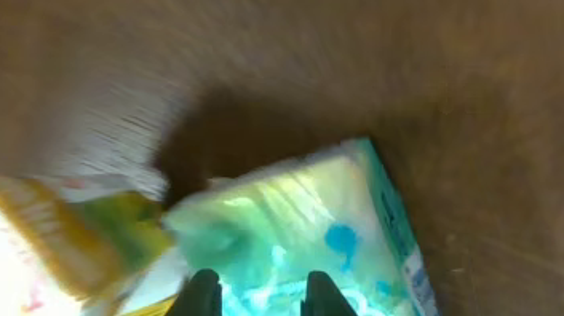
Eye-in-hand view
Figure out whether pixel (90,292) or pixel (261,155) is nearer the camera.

Should be pixel (90,292).

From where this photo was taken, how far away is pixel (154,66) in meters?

It's roughly 0.158 metres from the lens.

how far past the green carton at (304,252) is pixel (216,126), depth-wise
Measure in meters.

Pixel (216,126) sits 0.035 metres further back.

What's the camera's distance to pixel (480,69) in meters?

Roughly 0.119 metres from the viewpoint.

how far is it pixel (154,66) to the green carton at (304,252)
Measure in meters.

About 0.078 metres, straight-line.

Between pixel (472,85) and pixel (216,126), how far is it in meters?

approx 0.071 metres

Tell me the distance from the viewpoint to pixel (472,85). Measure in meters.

About 0.120 metres.

